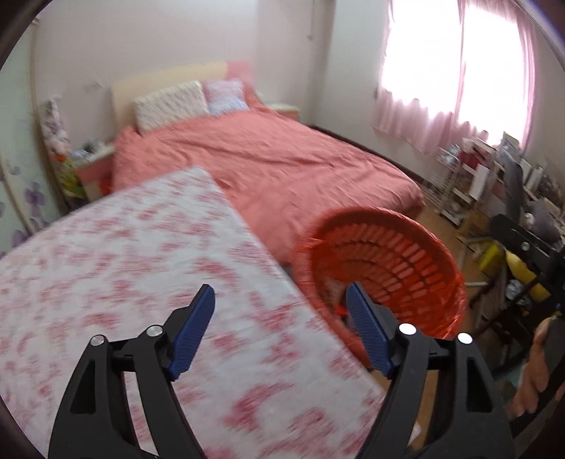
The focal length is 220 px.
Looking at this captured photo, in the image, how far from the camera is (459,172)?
140.0cm

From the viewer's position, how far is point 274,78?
2241 mm

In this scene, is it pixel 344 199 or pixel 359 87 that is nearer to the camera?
pixel 344 199

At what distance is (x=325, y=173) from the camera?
38.73 inches

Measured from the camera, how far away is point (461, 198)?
4.791 feet

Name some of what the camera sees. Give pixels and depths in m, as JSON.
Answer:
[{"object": "pink bed", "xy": [268, 166], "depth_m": 1.041}, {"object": "floral-clothed table", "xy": [123, 282], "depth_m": 0.226}, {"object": "red basket", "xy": [416, 268], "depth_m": 0.361}]

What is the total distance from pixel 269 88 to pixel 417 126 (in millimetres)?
1796

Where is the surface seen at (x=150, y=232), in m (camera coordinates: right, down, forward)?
(-0.205, 0.003, 0.298)

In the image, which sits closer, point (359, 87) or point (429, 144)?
point (429, 144)

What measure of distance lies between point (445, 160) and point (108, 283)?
7.225 ft

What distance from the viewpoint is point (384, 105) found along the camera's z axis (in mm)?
1997

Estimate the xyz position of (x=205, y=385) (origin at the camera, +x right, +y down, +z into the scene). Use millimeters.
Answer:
(-71, 144, 156)

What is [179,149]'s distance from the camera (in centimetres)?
120.4

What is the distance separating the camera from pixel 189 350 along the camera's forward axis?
0.237 feet

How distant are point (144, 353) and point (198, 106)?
2143mm

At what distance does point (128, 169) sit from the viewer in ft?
3.371

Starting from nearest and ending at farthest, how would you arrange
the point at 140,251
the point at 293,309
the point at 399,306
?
the point at 293,309, the point at 140,251, the point at 399,306

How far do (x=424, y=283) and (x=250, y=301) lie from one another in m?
0.319
